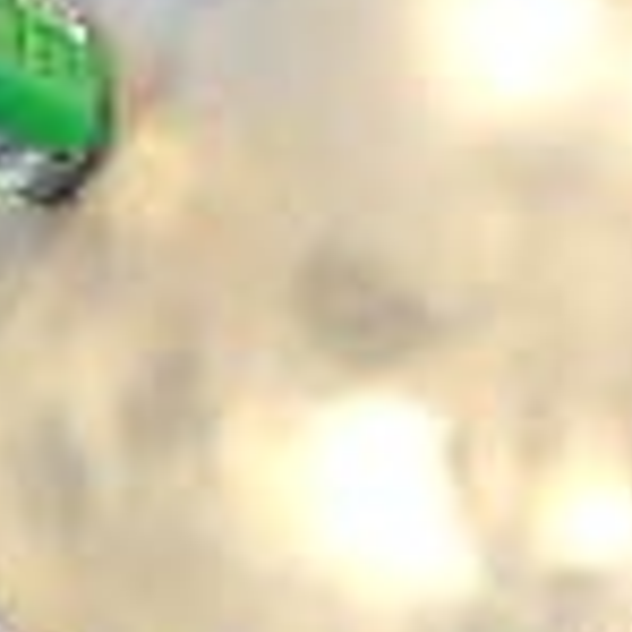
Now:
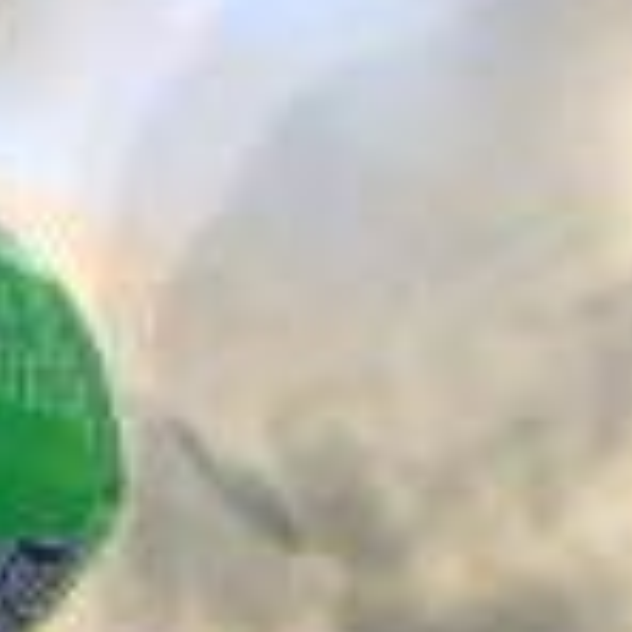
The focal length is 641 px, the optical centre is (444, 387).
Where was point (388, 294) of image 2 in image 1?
out of view
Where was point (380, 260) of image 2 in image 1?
out of view
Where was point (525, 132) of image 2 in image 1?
out of view
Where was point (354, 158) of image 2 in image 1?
out of view
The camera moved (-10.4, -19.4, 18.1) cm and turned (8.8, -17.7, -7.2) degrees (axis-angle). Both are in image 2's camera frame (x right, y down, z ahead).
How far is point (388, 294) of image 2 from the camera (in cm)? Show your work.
In image 1: out of view, so can't triangulate
Depth ≈ 16.8 cm
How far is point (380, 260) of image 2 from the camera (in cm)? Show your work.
In image 1: out of view, so can't triangulate
Depth ≈ 17.1 cm
